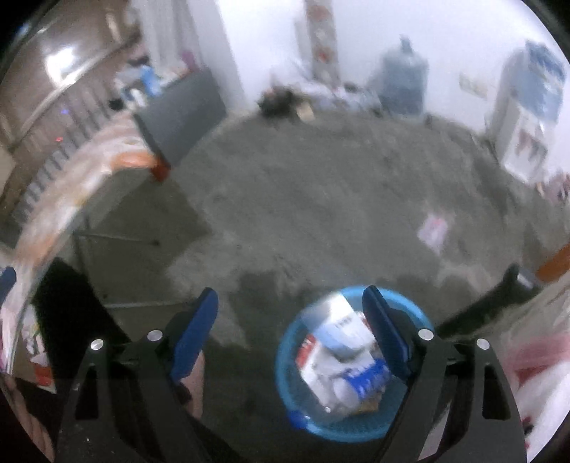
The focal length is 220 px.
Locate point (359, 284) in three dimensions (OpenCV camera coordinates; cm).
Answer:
(15.5, 10.8, 48.7)

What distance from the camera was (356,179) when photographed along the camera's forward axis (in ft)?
2.220

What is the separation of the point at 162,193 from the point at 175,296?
0.517 metres

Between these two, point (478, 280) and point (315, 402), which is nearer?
point (315, 402)

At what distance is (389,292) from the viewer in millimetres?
298

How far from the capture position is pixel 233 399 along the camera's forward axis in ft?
1.248

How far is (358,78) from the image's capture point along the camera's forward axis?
100.7cm

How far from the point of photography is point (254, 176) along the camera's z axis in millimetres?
763

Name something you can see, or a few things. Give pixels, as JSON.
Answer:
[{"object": "blue basket", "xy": [356, 367]}]

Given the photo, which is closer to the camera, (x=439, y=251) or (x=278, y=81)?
(x=439, y=251)

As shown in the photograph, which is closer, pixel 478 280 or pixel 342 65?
pixel 478 280

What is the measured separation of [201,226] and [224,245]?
0.129m

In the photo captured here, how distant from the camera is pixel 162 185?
87.5 cm

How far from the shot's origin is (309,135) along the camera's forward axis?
87.1 cm

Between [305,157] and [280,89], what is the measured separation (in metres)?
0.573

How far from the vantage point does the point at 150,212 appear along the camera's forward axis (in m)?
0.779

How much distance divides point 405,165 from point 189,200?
81.0cm

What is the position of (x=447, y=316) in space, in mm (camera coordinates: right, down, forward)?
(360, 183, 395)
